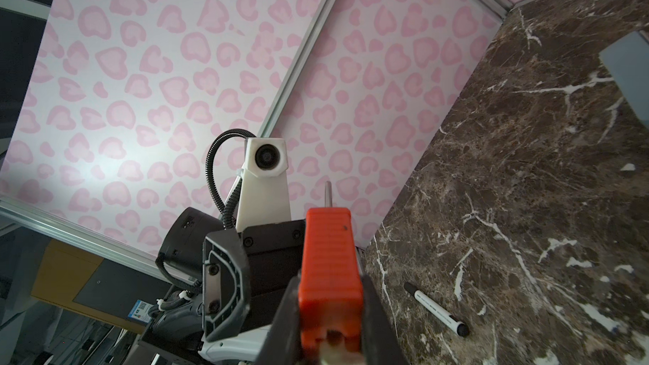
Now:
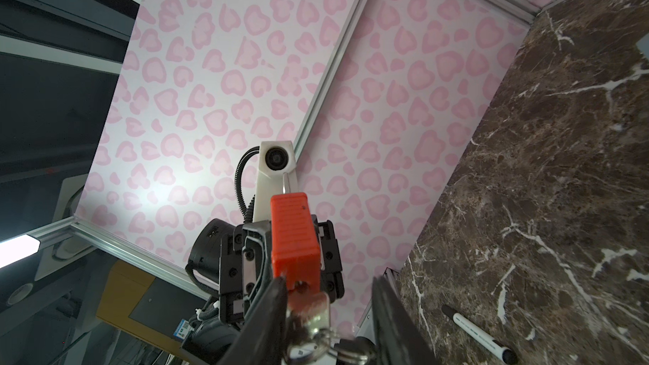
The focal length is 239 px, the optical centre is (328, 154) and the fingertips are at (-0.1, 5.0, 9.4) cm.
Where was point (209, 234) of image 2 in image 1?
[184, 224]
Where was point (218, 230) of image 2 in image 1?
[194, 221]
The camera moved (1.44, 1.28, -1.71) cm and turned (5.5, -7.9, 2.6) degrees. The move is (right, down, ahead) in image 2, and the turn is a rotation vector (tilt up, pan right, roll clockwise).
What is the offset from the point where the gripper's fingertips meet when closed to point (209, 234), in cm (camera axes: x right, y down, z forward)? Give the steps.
Match in image 1: (184, 224)
Lens distortion: small, but non-square pixels can throw off triangulation
Depth by eye ≈ 27.2 cm
Right of the camera ≈ -13.5 cm
Down from the camera ≈ 8.5 cm
From the fingertips = (right, down, depth) - fingertips = (-13.5, 8.5, 27.2) - (-0.1, 5.0, 9.4) = (-13.4, 3.5, 17.8) cm
Between the fingers? no
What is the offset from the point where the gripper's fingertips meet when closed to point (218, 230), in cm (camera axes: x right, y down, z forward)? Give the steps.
Match in image 1: (194, 221)
Lens distortion: small, but non-square pixels can throw off triangulation
Depth by eye ≈ 27.7 cm
Right of the camera ≈ -12.7 cm
Down from the camera ≈ 8.3 cm
From the fingertips = (right, down, depth) - fingertips = (-12.7, 8.3, 27.7) - (-0.1, 5.0, 9.4) = (-12.6, 3.3, 18.3) cm
Between the fingers? no
